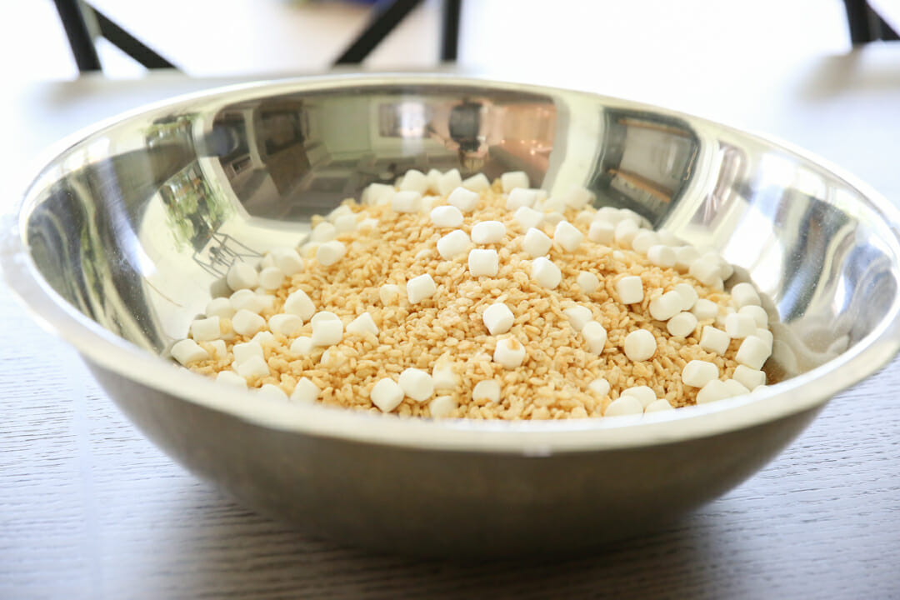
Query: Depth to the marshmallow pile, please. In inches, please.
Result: ~17.4 inches.
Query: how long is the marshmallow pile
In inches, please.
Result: ~8.7 inches.
